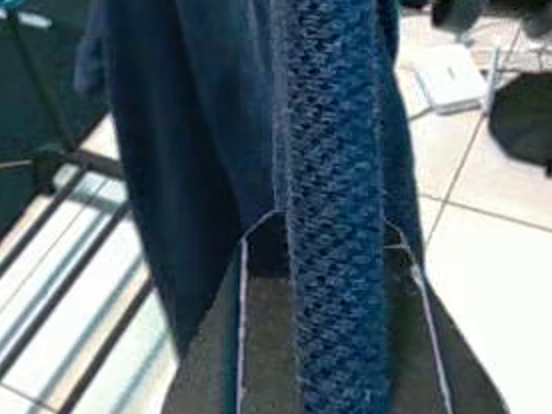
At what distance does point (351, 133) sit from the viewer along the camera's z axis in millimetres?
70

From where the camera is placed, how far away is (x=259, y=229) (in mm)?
84

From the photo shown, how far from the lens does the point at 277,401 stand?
0.070 m

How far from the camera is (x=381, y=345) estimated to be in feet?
0.224

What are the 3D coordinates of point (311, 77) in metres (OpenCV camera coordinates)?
(0.003, -0.011, 0.070)

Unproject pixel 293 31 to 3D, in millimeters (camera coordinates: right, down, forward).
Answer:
(2, -15, 70)

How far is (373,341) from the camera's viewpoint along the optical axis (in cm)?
6.8

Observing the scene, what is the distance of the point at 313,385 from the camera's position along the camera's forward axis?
0.067 metres

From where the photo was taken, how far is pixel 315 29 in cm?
6.9

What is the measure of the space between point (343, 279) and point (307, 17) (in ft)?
0.073

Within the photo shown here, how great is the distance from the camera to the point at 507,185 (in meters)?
1.226

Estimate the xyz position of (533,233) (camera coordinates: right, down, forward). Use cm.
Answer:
(35.5, 3.5, 115.8)

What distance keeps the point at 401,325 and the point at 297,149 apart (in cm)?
1.9

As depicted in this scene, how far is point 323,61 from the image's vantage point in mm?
69
